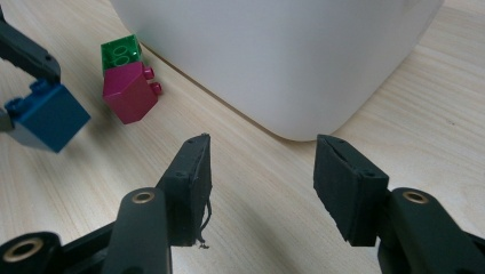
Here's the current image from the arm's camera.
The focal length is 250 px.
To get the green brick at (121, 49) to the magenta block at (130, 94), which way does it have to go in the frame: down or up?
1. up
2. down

2.

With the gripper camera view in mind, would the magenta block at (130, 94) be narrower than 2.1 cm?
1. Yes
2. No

2.

